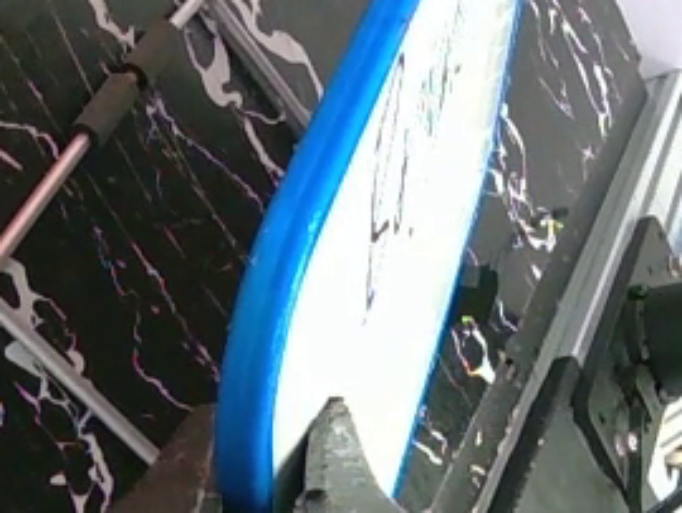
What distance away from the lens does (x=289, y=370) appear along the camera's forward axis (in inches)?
4.20

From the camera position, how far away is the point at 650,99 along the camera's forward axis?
76.5 cm

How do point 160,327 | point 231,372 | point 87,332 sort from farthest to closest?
point 160,327
point 87,332
point 231,372

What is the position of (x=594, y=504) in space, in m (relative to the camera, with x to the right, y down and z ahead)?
(0.123, 0.121, 0.483)

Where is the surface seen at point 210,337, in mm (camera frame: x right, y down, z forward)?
(-41, 25, 305)

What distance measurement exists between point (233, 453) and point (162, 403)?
18.6cm

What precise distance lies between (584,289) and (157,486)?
0.463 m

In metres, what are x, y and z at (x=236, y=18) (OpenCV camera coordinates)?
(-0.037, -0.082, 0.343)

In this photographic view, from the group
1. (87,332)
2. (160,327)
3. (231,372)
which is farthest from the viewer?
(160,327)

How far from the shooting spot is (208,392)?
297 mm

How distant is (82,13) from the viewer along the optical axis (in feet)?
0.969

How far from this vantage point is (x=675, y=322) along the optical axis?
0.542 metres

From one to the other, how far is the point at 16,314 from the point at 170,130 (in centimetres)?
9.0

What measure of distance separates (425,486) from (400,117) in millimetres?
259

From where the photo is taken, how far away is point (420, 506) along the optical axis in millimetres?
373

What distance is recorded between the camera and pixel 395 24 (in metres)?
0.133

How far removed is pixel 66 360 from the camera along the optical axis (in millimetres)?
258

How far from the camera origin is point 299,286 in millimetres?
103

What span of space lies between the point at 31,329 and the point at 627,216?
0.444 m

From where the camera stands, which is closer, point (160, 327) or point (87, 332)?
point (87, 332)

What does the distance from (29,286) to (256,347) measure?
173 millimetres

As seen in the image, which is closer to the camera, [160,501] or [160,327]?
[160,501]
